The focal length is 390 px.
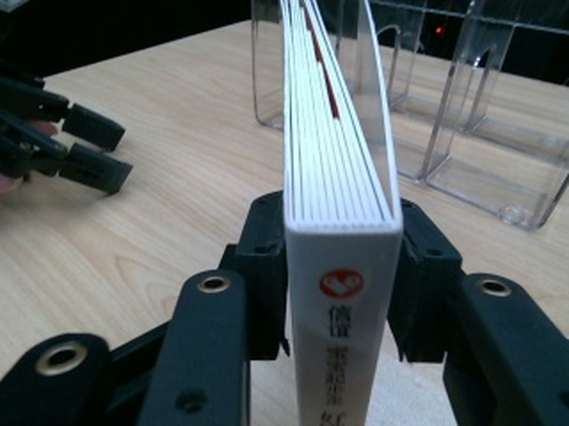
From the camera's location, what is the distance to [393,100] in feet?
1.233

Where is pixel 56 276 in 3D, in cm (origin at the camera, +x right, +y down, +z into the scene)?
(-12.6, 3.5, 21.7)

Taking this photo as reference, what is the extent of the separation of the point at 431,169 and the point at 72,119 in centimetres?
26.8

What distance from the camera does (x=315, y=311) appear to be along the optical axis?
2.84 inches

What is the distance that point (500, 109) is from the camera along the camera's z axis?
1.231ft

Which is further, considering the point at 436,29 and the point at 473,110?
the point at 436,29

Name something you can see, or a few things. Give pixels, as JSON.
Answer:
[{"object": "book", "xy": [342, 178]}]

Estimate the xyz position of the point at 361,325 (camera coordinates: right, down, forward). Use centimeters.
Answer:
(1.5, 2.2, 7.5)

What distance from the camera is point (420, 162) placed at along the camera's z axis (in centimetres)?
29.9

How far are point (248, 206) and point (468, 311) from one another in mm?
204

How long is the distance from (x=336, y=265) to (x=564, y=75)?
77.62 inches

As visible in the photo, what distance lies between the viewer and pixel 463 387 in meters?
0.069

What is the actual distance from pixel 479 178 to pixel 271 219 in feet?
0.792

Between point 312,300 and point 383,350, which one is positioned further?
point 383,350

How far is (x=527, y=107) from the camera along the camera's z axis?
1.239 feet

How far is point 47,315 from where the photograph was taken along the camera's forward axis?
0.645 ft

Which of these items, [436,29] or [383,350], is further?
[436,29]

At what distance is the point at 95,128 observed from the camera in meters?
0.304
